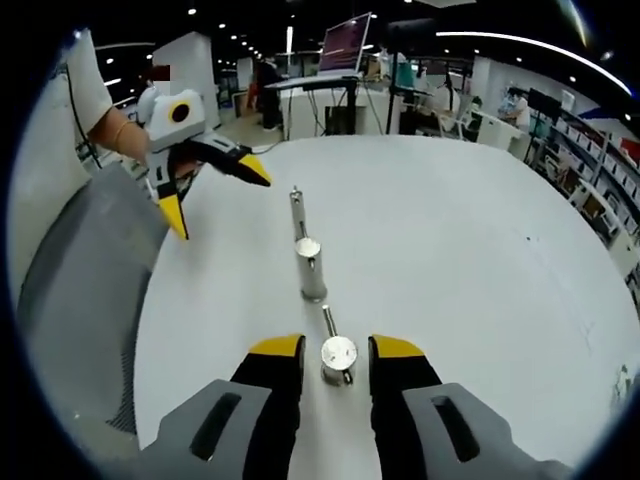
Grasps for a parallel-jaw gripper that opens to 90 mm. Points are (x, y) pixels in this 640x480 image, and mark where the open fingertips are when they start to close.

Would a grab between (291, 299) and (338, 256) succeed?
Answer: Yes

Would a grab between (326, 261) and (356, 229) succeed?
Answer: No

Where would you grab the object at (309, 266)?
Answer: [[295, 288], [326, 259]]

